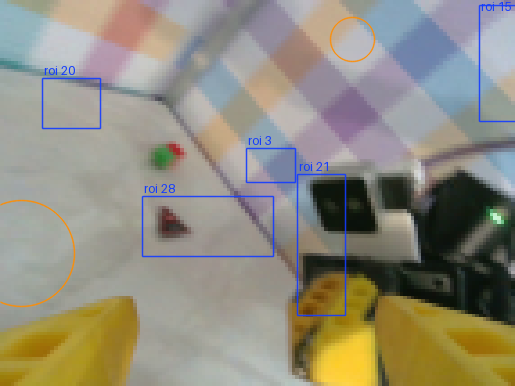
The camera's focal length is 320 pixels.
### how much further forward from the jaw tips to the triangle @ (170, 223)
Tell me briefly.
Around 343 millimeters forward.

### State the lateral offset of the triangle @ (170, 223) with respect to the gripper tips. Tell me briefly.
124 millimeters left, more or less.

